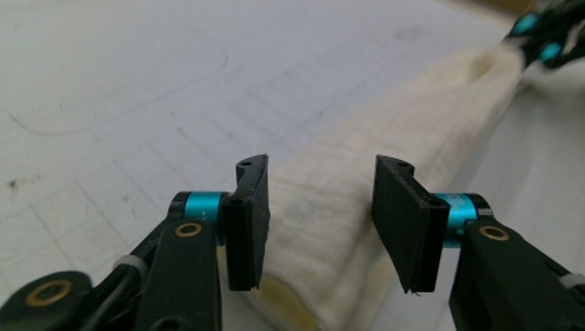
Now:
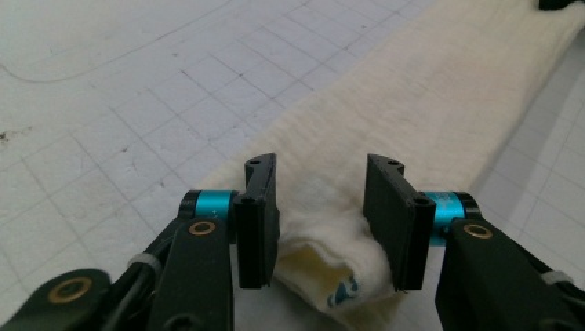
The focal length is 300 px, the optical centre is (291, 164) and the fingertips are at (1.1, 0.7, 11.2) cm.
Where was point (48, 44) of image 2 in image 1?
[58, 100]
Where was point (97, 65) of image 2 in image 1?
[102, 120]
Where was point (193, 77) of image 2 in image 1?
[188, 135]
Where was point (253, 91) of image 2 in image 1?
[240, 149]
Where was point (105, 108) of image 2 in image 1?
[108, 159]
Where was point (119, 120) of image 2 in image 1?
[121, 171]
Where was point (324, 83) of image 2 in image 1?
[302, 144]
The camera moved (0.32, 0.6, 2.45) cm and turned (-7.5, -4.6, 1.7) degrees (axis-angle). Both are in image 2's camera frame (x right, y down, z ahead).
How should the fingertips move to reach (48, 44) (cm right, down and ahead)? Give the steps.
Same point in image 1: (58, 100)
Lens distortion: small
Corrected for the turn = (58, 100) rotated by (7.5, 4.6, -1.7) degrees = (85, 69)
Disparity in x = 85 - 48 = 37 px
Pixels from centre = 85 - 291 = -206 px
Depth = (focal length · move right - pixels from centre · move ahead) / disparity = (300 · 0.32 - (-206) · 2.45) / 37 = (96 - (-504.7)) / 37 = 600.7 / 37 = 16.2 cm
Right of the camera ≈ -13.3 cm
Down from the camera ≈ -6.5 cm
Offset = (right, down, depth) - fingertips = (-13.3, -6.5, 16.2) - (1.1, 0.7, 11.2) = (-14.4, -7.2, 5.0) cm
If I closed now, would that point be between the fingertips? no
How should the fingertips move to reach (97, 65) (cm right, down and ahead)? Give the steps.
Same point in image 1: (102, 120)
Lens distortion: small
Corrected for the turn = (102, 120) rotated by (7.5, 4.6, -1.7) degrees = (128, 87)
Disparity in x = 128 - 97 = 31 px
Pixels from centre = 128 - 291 = -163 px
Depth = (focal length · move right - pixels from centre · move ahead) / disparity = (300 · 0.32 - (-163) · 2.45) / 31 = (96 - (-399.35)) / 31 = 495.35 / 31 = 16.0 cm
Right of the camera ≈ -10.5 cm
Down from the camera ≈ -5.3 cm
Offset = (right, down, depth) - fingertips = (-10.5, -5.3, 16.0) - (1.1, 0.7, 11.2) = (-11.6, -6.0, 4.8) cm
If I closed now, would that point be between the fingertips? no
